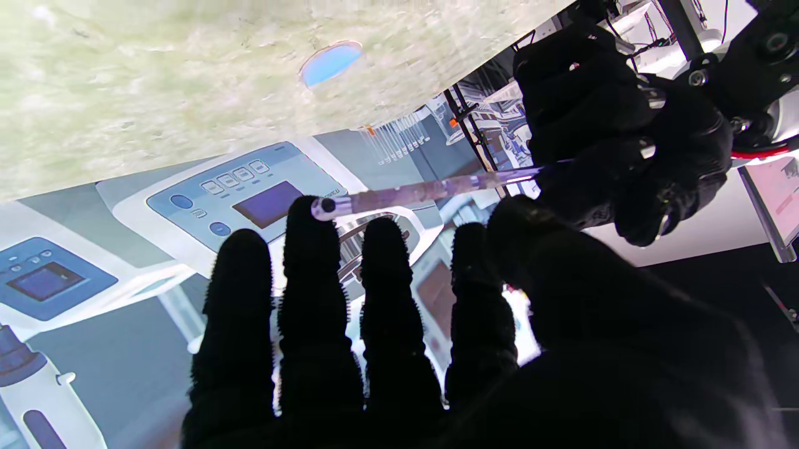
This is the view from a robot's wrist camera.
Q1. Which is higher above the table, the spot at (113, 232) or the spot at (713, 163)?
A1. The spot at (713, 163).

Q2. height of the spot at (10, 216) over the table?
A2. About 0 cm.

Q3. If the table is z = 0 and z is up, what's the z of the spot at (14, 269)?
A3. About 6 cm.

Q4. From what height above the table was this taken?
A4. About 19 cm.

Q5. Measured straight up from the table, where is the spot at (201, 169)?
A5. About 0 cm.

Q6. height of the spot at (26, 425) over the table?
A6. About 22 cm.

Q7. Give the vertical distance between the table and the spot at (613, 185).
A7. About 22 cm.

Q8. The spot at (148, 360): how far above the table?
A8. About 23 cm.

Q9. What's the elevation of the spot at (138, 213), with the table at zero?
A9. About 4 cm.

